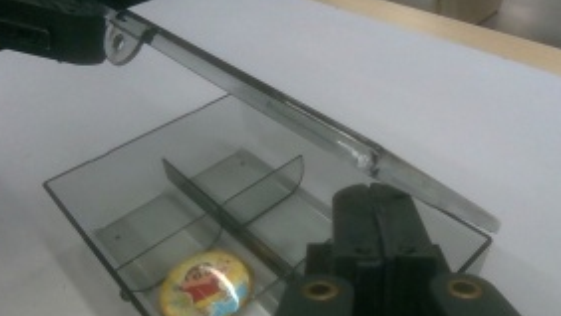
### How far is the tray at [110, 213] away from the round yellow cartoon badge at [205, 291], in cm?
About 8.7 centimetres

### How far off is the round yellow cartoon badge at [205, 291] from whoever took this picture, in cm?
About 21.2 centimetres

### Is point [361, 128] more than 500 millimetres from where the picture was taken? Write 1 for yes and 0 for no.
0

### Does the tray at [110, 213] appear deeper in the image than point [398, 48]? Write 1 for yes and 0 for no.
0

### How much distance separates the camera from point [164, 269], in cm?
About 23.1 centimetres

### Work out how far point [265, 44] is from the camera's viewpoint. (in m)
About 0.439 metres

